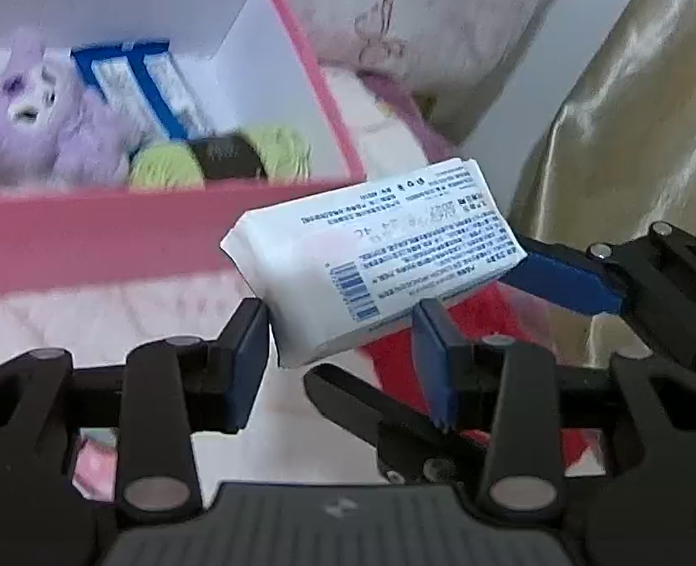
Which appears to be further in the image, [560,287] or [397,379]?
[397,379]

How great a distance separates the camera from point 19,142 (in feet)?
1.011

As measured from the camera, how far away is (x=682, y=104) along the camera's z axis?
2.209 ft

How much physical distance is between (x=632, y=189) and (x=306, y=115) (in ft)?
1.766

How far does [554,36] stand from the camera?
91.7 centimetres

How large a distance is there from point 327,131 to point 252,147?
5.1 cm

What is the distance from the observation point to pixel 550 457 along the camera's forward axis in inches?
2.74

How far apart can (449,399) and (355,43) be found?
49.9 cm

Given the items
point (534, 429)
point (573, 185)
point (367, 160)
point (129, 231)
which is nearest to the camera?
point (534, 429)

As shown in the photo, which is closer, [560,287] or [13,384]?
[13,384]

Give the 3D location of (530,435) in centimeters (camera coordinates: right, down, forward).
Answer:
(2.3, 2.0, 7.5)

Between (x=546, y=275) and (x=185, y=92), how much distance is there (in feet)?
1.078

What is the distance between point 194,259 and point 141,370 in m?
0.297

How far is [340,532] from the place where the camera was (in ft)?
0.196

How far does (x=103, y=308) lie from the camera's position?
36.4 cm

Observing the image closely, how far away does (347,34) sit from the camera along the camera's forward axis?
53.5 cm

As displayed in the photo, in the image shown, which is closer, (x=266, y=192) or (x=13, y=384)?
(x=13, y=384)

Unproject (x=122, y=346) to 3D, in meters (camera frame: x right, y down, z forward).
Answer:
(-0.135, 0.042, 0.360)

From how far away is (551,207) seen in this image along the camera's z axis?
0.759 meters

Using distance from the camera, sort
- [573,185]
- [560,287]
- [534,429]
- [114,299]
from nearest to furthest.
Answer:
[534,429] < [560,287] < [114,299] < [573,185]

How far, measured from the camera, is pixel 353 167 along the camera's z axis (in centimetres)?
38.0

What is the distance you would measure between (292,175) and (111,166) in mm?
116

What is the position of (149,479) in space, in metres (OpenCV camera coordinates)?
(-0.022, 0.023, 0.066)
